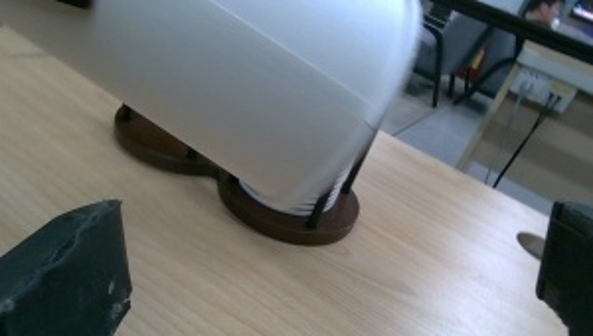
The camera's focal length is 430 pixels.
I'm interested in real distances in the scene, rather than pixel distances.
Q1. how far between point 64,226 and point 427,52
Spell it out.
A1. three thousand three hundred eighty-nine millimetres

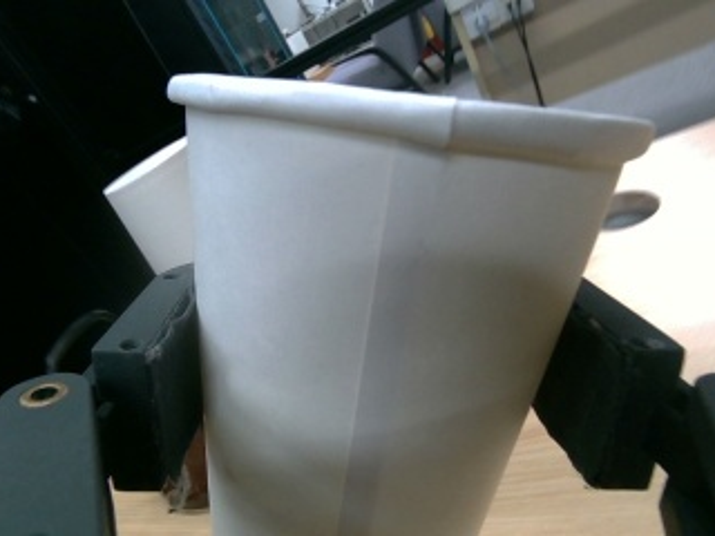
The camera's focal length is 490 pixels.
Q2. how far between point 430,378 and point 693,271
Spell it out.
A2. two hundred eighty-six millimetres

